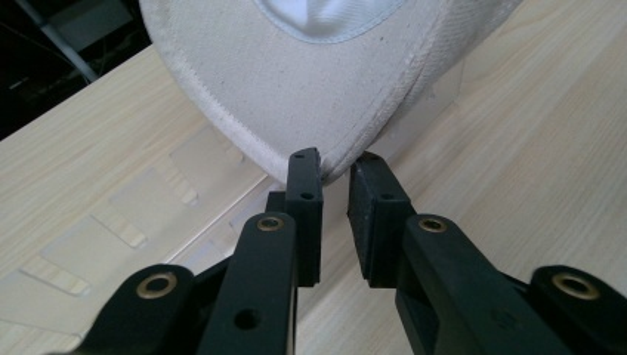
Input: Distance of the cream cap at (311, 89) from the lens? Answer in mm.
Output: about 161 millimetres
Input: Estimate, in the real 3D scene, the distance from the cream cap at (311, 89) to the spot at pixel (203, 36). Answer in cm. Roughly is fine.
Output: about 6 centimetres
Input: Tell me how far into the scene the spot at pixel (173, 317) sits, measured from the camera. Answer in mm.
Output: about 53 millimetres
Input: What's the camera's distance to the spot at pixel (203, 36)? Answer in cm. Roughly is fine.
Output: about 17 centimetres
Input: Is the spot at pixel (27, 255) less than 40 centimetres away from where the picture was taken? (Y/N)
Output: Y
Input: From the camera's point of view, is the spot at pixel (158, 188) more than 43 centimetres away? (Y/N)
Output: N
